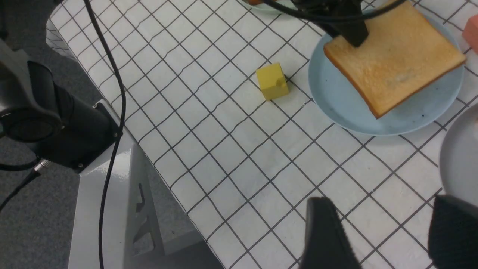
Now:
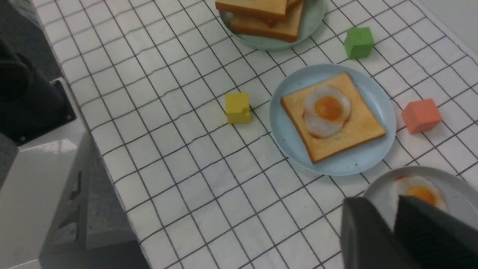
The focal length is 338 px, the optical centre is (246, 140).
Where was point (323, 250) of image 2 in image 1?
[400, 211]
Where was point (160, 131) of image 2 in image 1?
[201, 126]
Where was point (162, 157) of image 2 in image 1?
[208, 152]
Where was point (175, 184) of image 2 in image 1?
[227, 175]
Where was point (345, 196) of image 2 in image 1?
[414, 147]
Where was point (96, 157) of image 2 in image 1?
[150, 166]
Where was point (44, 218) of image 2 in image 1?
[118, 234]
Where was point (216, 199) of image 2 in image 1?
[270, 182]
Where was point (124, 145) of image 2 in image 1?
[171, 148]
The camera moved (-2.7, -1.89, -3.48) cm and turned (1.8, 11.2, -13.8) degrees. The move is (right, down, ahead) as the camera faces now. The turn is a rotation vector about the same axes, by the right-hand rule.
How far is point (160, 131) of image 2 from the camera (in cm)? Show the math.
Same point in image 1: (201, 126)
Lens distortion: small
Without the rotation = (201, 126) rotated by (-1.8, -11.2, 13.8) degrees = (135, 117)
Parallax in x = 135 − 160 = -25 px
Pixels from centre = 135 − 246 = -111 px
Depth = (focal length × move right − pixels from centre × move ahead) / parallax = (338 × (-2.7) − (-111) × (-3.48)) / (-25) = (-912.6 − 386.28) / (-25) = -1298.88 / (-25) = 52.0 cm
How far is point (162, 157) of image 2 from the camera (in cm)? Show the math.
Same point in image 1: (208, 152)
Lens distortion: small
Without the rotation = (208, 152) rotated by (-1.8, -11.2, 13.8) degrees = (136, 145)
Parallax in x = 136 − 162 = -26 px
Pixels from centre = 136 − 246 = -110 px
Depth = (focal length × move right − pixels from centre × move ahead) / parallax = (338 × (-2.7) − (-110) × (-3.48)) / (-26) = (-912.6 − 382.8) / (-26) = -1295.4 / (-26) = 49.8 cm
